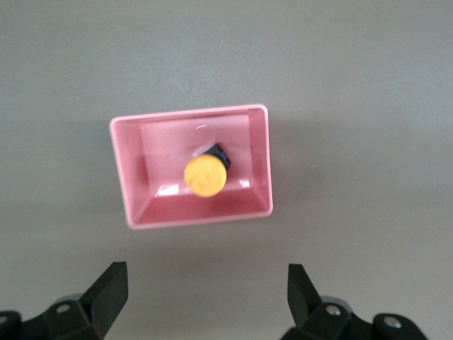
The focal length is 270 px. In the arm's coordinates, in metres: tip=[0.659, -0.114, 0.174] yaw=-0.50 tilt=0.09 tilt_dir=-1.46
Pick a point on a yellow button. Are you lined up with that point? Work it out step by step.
Yellow button: pixel (204, 176)
Where the gripper would land: (210, 198)
Offset right in the picture: about -0.004 m
Offset up in the picture: about 0.038 m
Picture right, in the arm's axes = (cos(yaw), sin(yaw)) = (cos(-0.50), sin(-0.50)) = (0.878, -0.479)
Picture up, in the arm's axes = (-sin(yaw), cos(yaw)) = (0.479, 0.878)
Move = offset right * picture right + offset up * picture up = -0.004 * (0.878, -0.479) + 0.038 * (0.479, 0.878) = (0.015, 0.035) m
New position = tip + move = (0.659, -0.114) + (0.015, 0.035) = (0.674, -0.079) m
Distance to move = sqrt(0.015^2 + 0.035^2) = 0.038 m
Lined up (within 0.02 m)? 0.038 >= 0.02, so no
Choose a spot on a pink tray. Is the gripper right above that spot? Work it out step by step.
Pink tray: pixel (163, 202)
Where the gripper would land: (210, 198)
Offset right in the picture: about -0.056 m
Offset up in the picture: about -0.007 m
Picture right, in the arm's axes = (cos(yaw), sin(yaw)) = (cos(-0.50), sin(-0.50)) = (0.878, -0.479)
Picture up, in the arm's axes = (-sin(yaw), cos(yaw)) = (0.479, 0.878)
Move = offset right * picture right + offset up * picture up = -0.056 * (0.878, -0.479) + (-0.007) * (0.479, 0.878) = (-0.053, 0.021) m
New position = tip + move = (0.659, -0.114) + (-0.053, 0.021) = (0.606, -0.093) m
Distance to move = sqrt((-0.053)^2 + 0.021^2) = 0.057 m
Lined up (within 0.02 m)? 0.057 >= 0.02, so no
